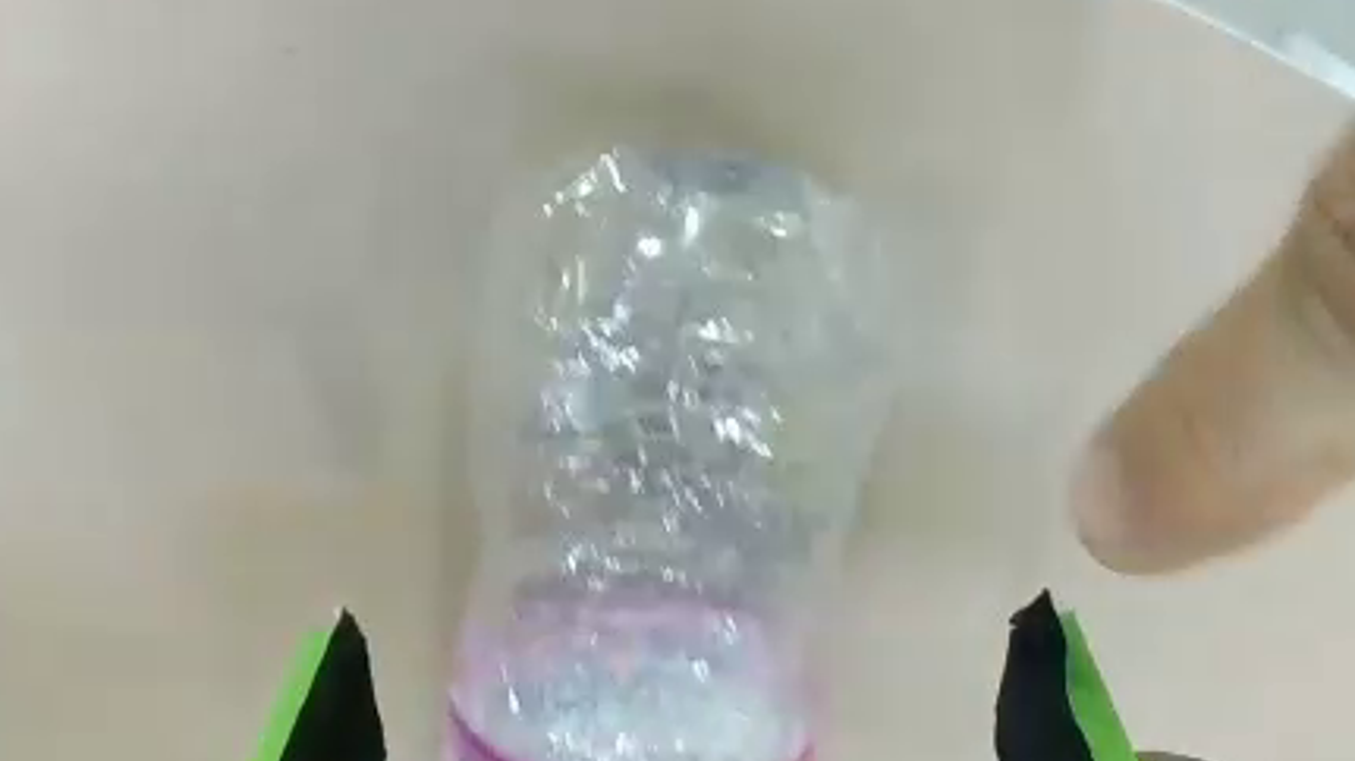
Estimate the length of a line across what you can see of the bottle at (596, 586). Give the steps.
Real size ≈ 4.1 cm
Edges: (479, 577), (804, 603)
Apparent size = sqrt((804 - 479)^2 + (603 - 577)^2) = 326 px
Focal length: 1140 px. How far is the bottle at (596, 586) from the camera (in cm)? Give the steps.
Distance from the camera = focal length * real size / apparent size = 1140 * 4.1 / 326 = 14.3 cm
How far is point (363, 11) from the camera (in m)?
0.154
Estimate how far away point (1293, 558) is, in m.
0.193
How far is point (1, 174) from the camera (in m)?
0.154
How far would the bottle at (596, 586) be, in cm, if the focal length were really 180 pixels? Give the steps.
Distance from the camera = focal length * real size / apparent size = 180 * 4.1 / 326 = 2.3 cm
